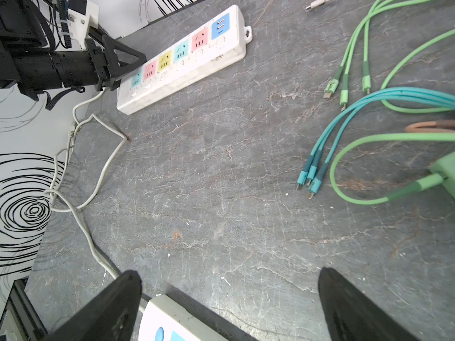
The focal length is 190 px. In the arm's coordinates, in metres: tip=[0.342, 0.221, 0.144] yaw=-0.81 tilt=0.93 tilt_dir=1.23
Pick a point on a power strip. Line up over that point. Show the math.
Power strip: pixel (213, 47)
Spot straight below the gripper: (291, 257)
Offset right in the image ~ -0.081 m
Offset up in the image ~ 0.289 m
Image right, in the arm's axes = (cos(yaw), sin(yaw)) = (cos(-0.81), sin(-0.81)) = (0.689, -0.724)
Image up, in the arm's axes = (-sin(yaw), cos(yaw)) = (0.724, 0.689)
Move = offset right * image right + offset up * image up = -0.081 * (0.689, -0.724) + 0.289 * (0.724, 0.689) = (0.153, 0.258) m
Goal = tip + move = (0.342, 0.221) + (0.153, 0.258) = (0.495, 0.479) m
Length of the move = sqrt(0.153**2 + 0.258**2) = 0.300 m
Lined up already (within 0.02 m)? 0.300 >= 0.02, so no
